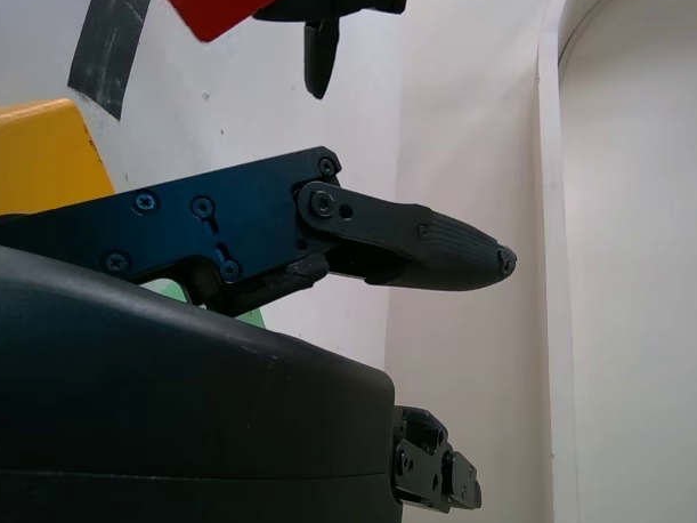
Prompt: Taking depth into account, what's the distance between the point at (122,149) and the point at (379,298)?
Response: It's about 48.5cm.

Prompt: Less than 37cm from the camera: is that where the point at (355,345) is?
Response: no

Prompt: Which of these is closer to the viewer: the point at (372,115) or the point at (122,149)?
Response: The point at (122,149) is closer to the camera.

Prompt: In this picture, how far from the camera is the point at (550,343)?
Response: Maybe 63.4cm.

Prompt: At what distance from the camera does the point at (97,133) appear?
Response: Somewhere near 21.3cm.

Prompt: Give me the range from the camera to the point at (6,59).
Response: Around 17.4cm.

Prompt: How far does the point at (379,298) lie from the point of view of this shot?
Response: 67.2cm.

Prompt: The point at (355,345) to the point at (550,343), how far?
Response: ~28.9cm

